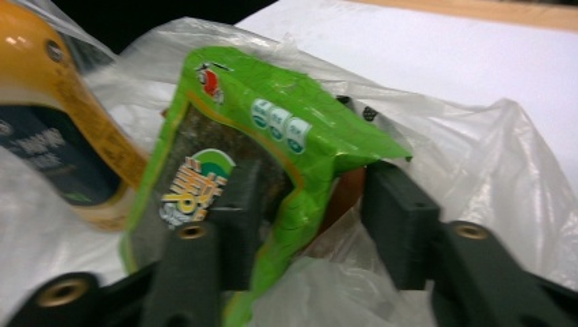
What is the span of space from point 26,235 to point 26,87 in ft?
0.436

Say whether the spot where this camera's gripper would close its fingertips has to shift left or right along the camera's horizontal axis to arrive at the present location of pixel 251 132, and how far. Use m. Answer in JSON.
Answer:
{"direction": "left", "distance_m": 0.021}

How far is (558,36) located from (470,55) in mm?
73

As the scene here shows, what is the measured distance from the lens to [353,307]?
0.143 meters

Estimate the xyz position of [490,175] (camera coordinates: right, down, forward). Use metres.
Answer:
(0.122, 0.007, 0.177)

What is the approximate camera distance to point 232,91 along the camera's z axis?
10.1 cm

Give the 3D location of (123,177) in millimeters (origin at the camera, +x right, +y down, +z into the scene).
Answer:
(-105, 9, 189)

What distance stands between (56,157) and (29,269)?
0.313 feet

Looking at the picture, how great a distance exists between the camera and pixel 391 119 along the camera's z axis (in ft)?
0.741

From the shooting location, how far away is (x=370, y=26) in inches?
13.05

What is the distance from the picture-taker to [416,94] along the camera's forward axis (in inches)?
9.41

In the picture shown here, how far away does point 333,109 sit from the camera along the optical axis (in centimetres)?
9.6

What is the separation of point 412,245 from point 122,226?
19.6 cm

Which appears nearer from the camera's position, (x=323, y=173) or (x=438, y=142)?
(x=323, y=173)

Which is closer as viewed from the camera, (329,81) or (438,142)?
(438,142)

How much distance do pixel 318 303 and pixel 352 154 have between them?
0.321 ft

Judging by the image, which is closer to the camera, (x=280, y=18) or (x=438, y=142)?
(x=438, y=142)

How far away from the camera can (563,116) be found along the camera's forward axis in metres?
0.196

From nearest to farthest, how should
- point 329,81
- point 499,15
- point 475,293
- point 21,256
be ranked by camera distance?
point 475,293, point 21,256, point 329,81, point 499,15

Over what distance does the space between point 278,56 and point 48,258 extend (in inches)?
10.40

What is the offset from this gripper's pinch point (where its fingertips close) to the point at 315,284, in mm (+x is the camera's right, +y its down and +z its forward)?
(5, 54, 42)

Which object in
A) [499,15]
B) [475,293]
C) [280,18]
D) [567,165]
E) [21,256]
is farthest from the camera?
[280,18]

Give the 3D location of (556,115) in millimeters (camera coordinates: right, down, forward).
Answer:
(181, -33, 198)

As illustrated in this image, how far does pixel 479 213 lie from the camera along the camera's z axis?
0.163 metres

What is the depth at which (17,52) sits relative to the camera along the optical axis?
130 mm

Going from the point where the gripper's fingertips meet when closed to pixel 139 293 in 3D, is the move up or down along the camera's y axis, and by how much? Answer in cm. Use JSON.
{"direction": "down", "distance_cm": 1.9}

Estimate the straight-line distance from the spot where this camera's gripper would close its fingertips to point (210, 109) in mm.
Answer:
48
